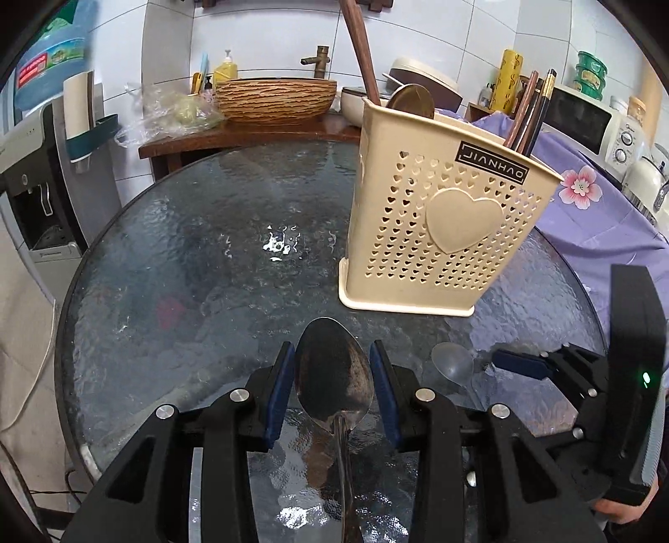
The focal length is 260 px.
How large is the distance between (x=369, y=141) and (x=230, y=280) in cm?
16.9

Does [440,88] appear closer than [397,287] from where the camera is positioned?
No

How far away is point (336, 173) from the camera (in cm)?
41.8

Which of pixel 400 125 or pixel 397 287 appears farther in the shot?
pixel 397 287

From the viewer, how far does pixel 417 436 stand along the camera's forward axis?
0.06m

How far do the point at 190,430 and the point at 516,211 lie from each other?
206 millimetres

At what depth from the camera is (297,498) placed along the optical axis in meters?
0.11

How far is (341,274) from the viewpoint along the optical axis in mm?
238

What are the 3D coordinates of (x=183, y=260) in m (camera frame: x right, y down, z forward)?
(-0.155, -0.021, 0.232)

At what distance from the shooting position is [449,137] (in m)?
0.11

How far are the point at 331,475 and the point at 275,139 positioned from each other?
0.70 metres

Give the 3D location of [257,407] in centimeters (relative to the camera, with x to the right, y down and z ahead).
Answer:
(-2.5, 4.2, 7.5)

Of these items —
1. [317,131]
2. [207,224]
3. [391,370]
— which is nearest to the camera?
[391,370]

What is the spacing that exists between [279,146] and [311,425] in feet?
1.74

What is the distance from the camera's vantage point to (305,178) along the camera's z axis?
389mm

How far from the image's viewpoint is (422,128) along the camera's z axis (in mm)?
107

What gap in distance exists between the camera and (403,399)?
78mm
